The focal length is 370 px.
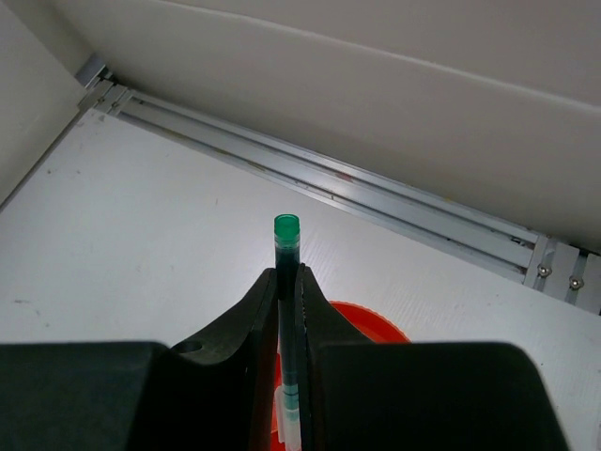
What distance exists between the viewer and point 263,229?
418 mm

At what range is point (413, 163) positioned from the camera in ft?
1.331

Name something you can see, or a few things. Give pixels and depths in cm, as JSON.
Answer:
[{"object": "metal rail", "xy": [319, 183], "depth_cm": 44.9}, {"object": "thin green-capped pen", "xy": [286, 230], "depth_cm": 12.8}]

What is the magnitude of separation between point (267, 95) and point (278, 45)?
3.26 inches

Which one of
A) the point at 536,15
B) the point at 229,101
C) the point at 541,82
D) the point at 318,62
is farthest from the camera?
the point at 229,101

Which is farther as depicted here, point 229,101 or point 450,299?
point 229,101

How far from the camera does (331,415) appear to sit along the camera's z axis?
0.099 ft

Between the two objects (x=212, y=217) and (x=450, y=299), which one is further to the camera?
(x=212, y=217)

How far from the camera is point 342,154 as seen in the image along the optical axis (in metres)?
0.460

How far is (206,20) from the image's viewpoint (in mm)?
366

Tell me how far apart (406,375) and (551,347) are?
379 mm

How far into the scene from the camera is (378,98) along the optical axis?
34.7cm

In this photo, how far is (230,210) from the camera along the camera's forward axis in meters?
0.434

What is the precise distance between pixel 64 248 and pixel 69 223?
0.034 m

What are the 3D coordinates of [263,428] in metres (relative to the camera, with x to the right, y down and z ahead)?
(-0.007, 0.037, 0.067)

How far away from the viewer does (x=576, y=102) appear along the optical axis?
10.16 inches

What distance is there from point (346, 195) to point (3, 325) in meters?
0.422

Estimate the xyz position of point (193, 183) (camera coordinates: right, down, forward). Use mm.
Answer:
(-134, -55, 457)
